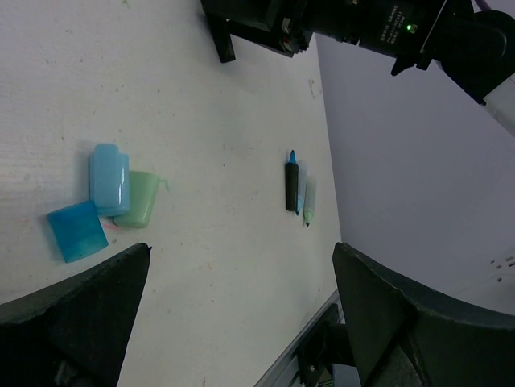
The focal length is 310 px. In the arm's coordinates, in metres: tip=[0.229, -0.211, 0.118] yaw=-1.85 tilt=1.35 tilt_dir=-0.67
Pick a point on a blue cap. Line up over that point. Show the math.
Blue cap: at (76, 225)
Where the gripper would land: (97, 257)
Error right in the picture ≈ -0.025 m
Error up in the picture ≈ 0.017 m
Picture right, in the arm's axes = (cos(yaw), sin(yaw)) = (cos(-1.85), sin(-1.85)) = (-0.276, -0.961)
Picture up, in the arm's axes = (-sin(yaw), cos(yaw)) = (0.961, -0.276)
Move = error right × picture right + error up × picture up = -0.025 × (-0.276, -0.961) + 0.017 × (0.961, -0.276) = (0.023, 0.019) m
Target = tip + move = (0.229, -0.211) + (0.023, 0.019) = (0.252, -0.192) m
Length of the move = √(0.023² + 0.019²) = 0.030 m
Lined up to begin with (within 0.02 m)? 0.030 ≥ 0.02, so no
